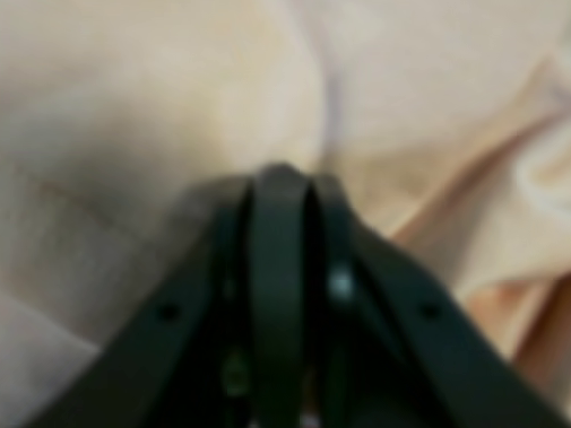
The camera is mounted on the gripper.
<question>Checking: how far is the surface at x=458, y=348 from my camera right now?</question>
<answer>0.075 m</answer>
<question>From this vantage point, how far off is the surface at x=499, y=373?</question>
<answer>0.071 m</answer>
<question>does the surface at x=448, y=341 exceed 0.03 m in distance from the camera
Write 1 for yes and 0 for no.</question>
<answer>1</answer>
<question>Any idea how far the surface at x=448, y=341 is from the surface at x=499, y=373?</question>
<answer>0.008 m</answer>
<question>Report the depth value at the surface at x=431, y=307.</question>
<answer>0.084 m</answer>
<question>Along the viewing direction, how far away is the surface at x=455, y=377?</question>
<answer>0.069 m</answer>
